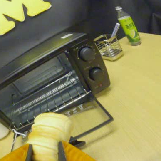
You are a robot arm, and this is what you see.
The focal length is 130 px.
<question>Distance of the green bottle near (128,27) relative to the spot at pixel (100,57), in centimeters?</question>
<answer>Straight line: 32.6 centimetres.</answer>
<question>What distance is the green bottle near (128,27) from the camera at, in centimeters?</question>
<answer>53.4 centimetres.</answer>
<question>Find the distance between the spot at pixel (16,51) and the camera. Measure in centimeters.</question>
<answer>It's roughly 66.1 centimetres from the lens.</answer>
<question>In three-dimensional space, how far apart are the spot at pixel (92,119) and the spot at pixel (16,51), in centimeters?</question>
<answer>59.3 centimetres</answer>
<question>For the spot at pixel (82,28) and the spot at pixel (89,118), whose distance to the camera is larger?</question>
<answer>The more distant is the spot at pixel (82,28).</answer>
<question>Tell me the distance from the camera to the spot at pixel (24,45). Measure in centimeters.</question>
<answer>Approximately 66.9 centimetres.</answer>
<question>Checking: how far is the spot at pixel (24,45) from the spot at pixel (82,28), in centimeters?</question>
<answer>Estimated: 36.4 centimetres.</answer>
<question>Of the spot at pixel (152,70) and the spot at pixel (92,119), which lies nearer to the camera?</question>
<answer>The spot at pixel (92,119), by the look of it.</answer>
